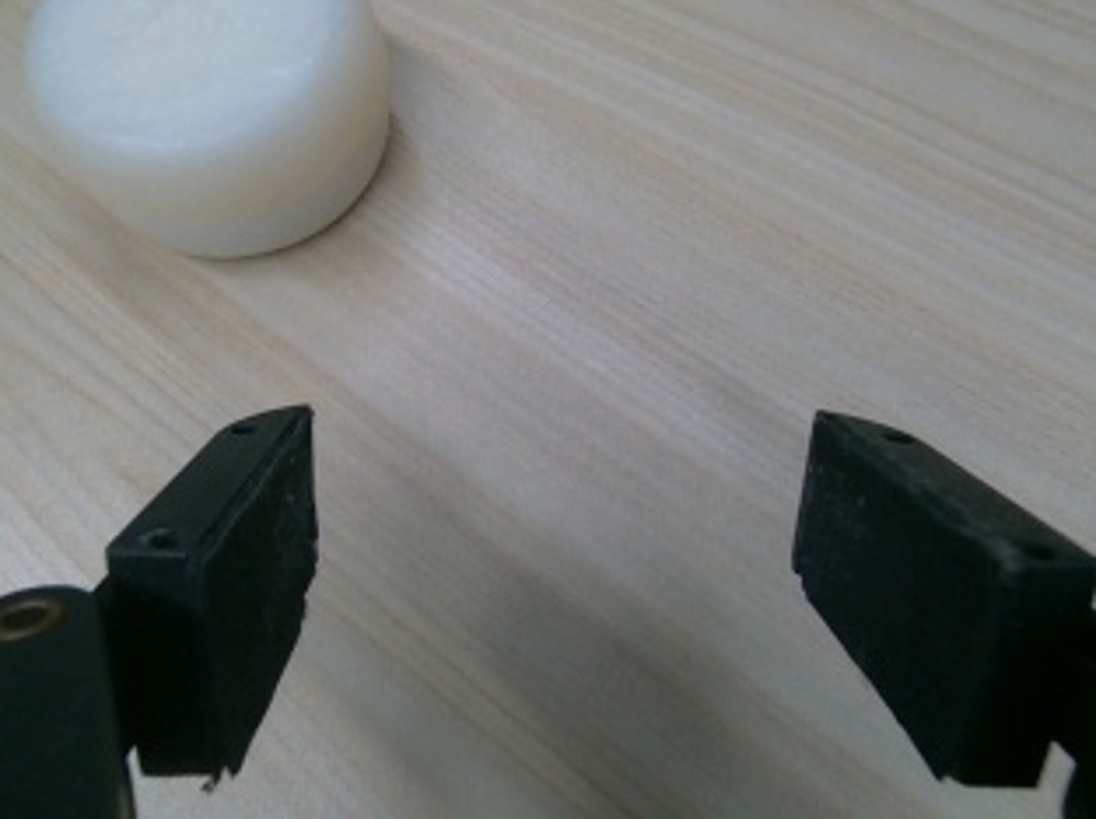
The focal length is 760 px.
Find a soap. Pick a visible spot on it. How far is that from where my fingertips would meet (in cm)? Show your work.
Where the fingertips would meet: at (541, 457), depth: about 11.2 cm
Soap: at (211, 78), depth: about 13.1 cm
Ahead = object depth - fingertip depth = 13.1 - 11.2 = 1.9 cm
Right of the fingertips: about -5.5 cm
Down from the fingertips: about -6.4 cm
Straight-line distance = sqrt(ahead^2 + right^2 + down^2) = sqrt(1.9^2 + (-5.5)^2 + (-6.4)^2) = 8.6 cm
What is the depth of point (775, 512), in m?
0.133
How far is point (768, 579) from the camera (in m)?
0.129
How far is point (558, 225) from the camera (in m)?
0.156
